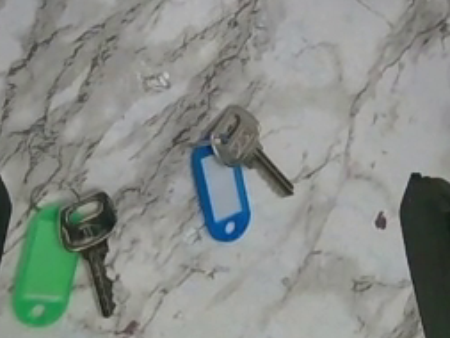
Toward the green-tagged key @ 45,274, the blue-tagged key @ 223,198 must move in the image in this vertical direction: down.
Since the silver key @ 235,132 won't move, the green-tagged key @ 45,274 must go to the right in the image to meet it.
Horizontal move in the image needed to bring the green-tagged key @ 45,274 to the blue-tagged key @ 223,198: right.
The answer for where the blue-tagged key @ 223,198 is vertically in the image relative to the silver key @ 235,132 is down.
